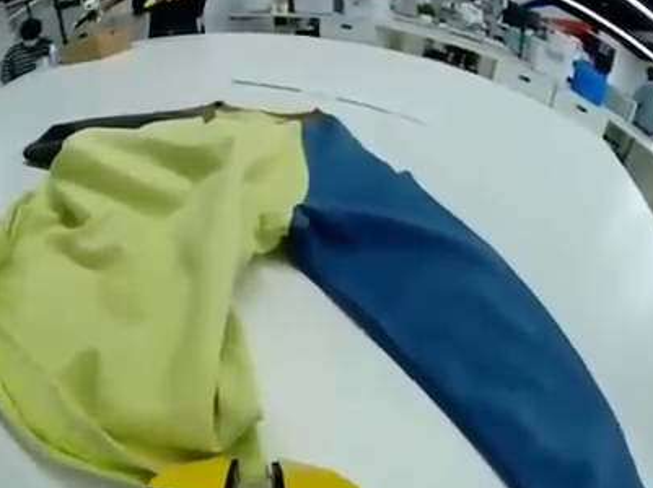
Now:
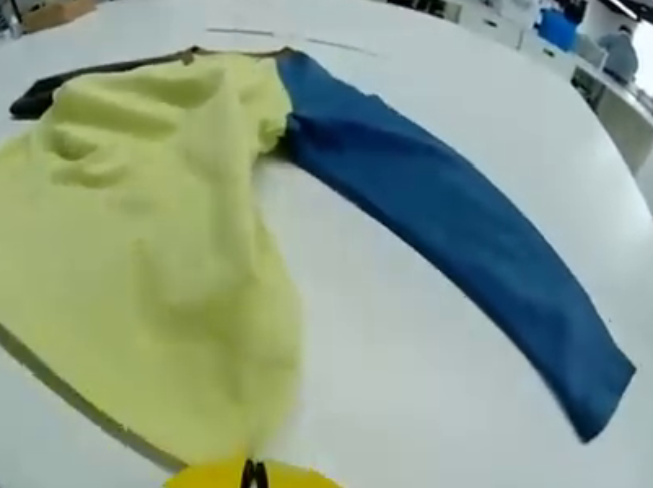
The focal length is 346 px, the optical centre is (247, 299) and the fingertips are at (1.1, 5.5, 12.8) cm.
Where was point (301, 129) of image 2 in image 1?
[309, 225]
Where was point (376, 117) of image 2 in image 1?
[405, 207]
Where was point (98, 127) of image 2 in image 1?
[98, 192]
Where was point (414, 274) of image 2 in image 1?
[414, 412]
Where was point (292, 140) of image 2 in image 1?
[296, 241]
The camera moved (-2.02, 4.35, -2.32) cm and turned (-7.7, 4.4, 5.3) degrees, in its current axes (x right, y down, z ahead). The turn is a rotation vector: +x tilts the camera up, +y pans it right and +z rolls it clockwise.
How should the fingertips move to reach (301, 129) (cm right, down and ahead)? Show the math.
Same point in image 1: (309, 225)
Lens distortion: too large to triangulate
Estimated depth: about 21.7 cm
Right of the camera: about 3.7 cm
Down from the camera: about -11.8 cm
From the fingertips = (right, down, depth) - fingertips = (3.7, -11.8, 21.7) - (1.1, 5.5, 12.8) = (2.6, -17.3, 8.9) cm
If I closed now, would that point be between the fingertips? no
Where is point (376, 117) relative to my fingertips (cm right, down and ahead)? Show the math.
Same point in image 1: (405, 207)
Lens distortion: too large to triangulate
Estimated depth: about 24.2 cm
Right of the camera: about 10.6 cm
Down from the camera: about -15.0 cm
From the fingertips = (right, down, depth) - fingertips = (10.6, -15.0, 24.2) - (1.1, 5.5, 12.8) = (9.5, -20.5, 11.4) cm
If I closed now, would that point be between the fingertips? no
